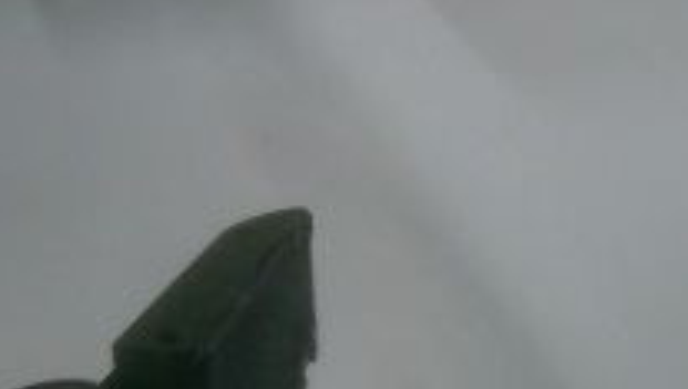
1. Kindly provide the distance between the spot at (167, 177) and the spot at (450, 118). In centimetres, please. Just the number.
9.8
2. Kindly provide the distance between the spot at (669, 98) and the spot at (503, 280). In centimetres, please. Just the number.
10.9
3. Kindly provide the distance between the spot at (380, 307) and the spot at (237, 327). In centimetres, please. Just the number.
13.6
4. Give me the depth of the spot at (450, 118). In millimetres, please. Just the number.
261
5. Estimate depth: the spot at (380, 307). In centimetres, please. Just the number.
21.0
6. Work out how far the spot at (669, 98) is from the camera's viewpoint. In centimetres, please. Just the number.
25.8
